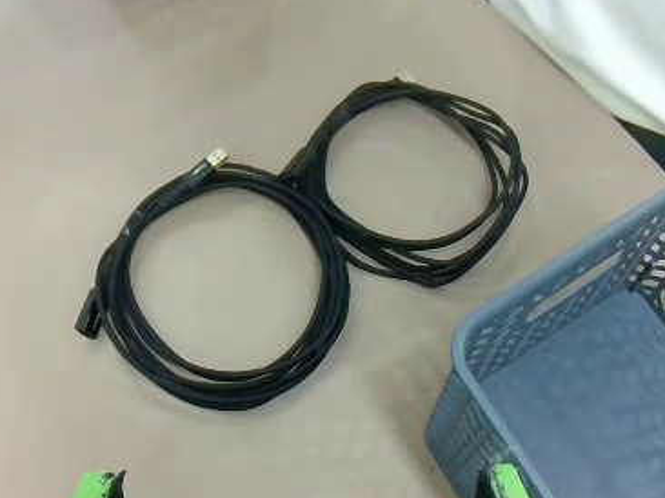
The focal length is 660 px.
The spot at pixel (x=655, y=166) has a depth from the camera of 520mm.
Between the spot at pixel (x=618, y=246) and the spot at pixel (x=273, y=162), the object deeper in the scene is the spot at pixel (x=273, y=162).
The Euclidean distance from the spot at pixel (x=653, y=424) to the spot at pixel (x=478, y=8) measures 412mm.
